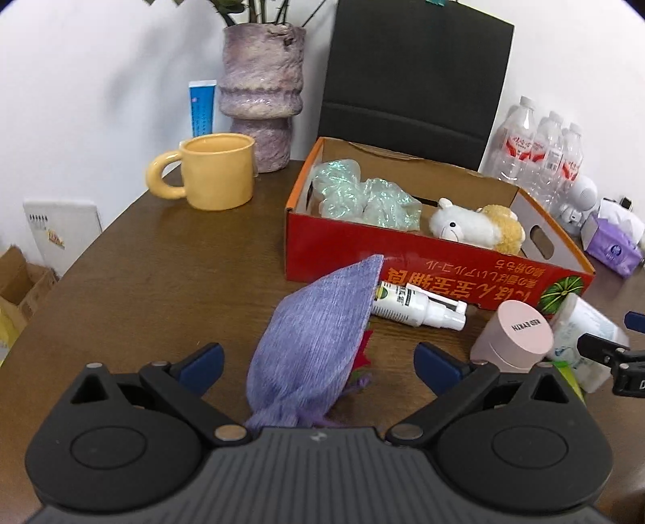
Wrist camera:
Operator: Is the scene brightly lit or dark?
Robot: Brightly lit
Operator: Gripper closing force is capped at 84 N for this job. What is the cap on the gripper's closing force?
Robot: 84 N
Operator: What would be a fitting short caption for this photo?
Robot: Robot gripper facing a cluttered table
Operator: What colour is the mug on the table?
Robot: The mug is yellow.
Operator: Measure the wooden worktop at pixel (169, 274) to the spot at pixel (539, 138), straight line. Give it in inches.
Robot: 25.8 inches
